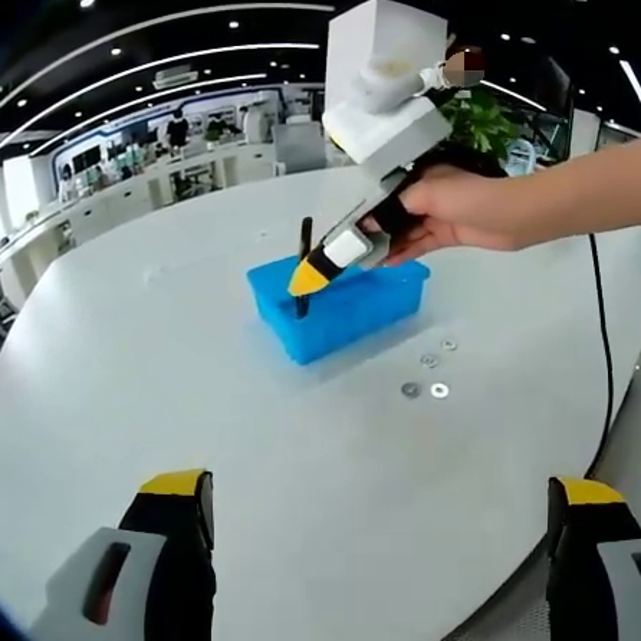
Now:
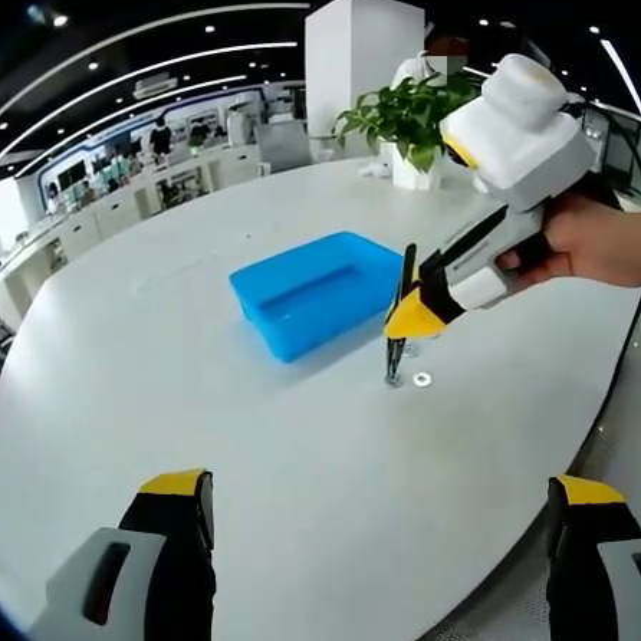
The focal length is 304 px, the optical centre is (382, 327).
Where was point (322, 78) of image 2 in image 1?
[342, 82]
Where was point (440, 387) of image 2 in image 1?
[456, 398]
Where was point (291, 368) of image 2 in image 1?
[306, 371]
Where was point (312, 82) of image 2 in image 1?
[331, 86]
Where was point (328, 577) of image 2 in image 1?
[338, 585]
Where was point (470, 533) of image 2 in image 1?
[482, 546]
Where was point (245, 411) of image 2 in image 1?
[256, 412]
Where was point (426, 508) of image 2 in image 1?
[439, 519]
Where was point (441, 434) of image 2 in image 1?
[457, 446]
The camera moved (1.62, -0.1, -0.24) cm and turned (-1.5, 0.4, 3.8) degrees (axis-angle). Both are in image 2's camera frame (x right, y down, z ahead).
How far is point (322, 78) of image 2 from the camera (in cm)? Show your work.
Same point in image 1: (342, 82)
Lens distortion: too large to triangulate
Depth ≈ 228.3 cm
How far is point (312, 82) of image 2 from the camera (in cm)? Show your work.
Same point in image 1: (331, 86)
Lens distortion: too large to triangulate
Depth ≈ 238.5 cm
